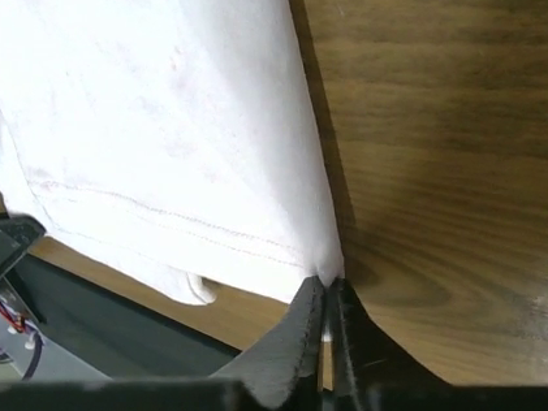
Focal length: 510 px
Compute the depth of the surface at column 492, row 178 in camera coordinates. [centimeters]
It's 10.5 centimeters away.
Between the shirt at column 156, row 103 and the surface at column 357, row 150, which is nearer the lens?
That would be the surface at column 357, row 150.
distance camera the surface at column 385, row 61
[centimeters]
Maybe 10.7 centimeters.
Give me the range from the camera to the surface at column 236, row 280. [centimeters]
Looks like 18.0 centimeters.
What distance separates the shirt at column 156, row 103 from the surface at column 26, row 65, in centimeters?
Around 8.2 centimeters.
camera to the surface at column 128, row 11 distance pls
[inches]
Estimated at 5.8 inches.
